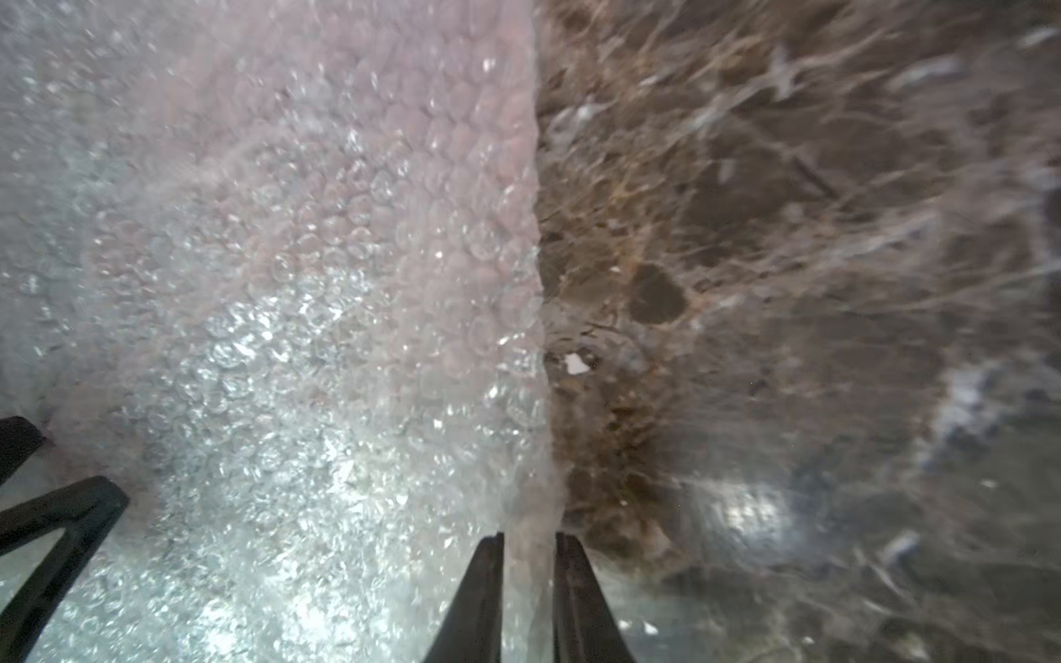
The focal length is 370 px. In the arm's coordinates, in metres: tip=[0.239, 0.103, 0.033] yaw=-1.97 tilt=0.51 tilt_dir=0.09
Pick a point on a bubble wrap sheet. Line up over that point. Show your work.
Bubble wrap sheet: pixel (270, 284)
Going straight down, the gripper lands at: (547, 508)
Gap right in the image: about -0.105 m
Gap up in the image: about 0.067 m
Image right, in the arm's axes = (cos(yaw), sin(yaw)) = (cos(-1.97), sin(-1.97)) = (-0.389, -0.921)
Image up, in the arm's axes = (-sin(yaw), cos(yaw)) = (0.921, -0.389)
Move = gap right * image right + gap up * image up = -0.105 * (-0.389, -0.921) + 0.067 * (0.921, -0.389) = (0.103, 0.071) m
Target = tip + move = (0.239, 0.103) + (0.103, 0.071) = (0.342, 0.174) m
Distance to move = sqrt(0.103^2 + 0.071^2) = 0.125 m
Lined up already (within 0.02 m)? 0.125 >= 0.02, so no
